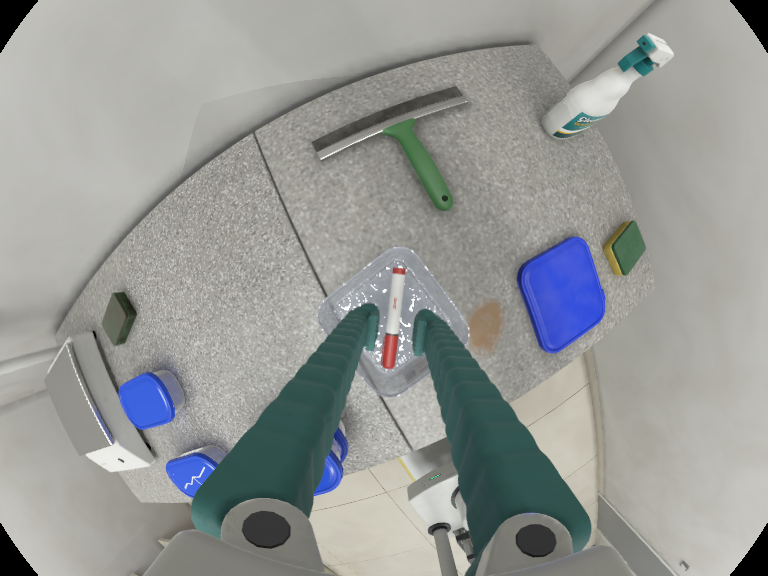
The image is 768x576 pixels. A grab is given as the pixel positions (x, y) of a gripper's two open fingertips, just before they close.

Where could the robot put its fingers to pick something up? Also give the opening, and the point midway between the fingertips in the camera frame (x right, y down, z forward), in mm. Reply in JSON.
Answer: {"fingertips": [[119, 287], [139, 318]], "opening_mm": 88, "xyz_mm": [-490, 28, 356]}

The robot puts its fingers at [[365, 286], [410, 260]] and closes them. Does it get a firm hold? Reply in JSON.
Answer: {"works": false, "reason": "off_balance"}

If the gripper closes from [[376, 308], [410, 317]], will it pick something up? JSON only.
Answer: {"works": true}

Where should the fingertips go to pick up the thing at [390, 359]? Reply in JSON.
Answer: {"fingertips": [[379, 316], [407, 319]]}

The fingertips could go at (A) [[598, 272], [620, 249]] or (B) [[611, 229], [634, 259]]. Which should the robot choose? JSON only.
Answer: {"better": "B", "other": "finger_hits_object"}

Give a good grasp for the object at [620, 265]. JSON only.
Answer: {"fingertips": [[603, 240], [616, 280]]}

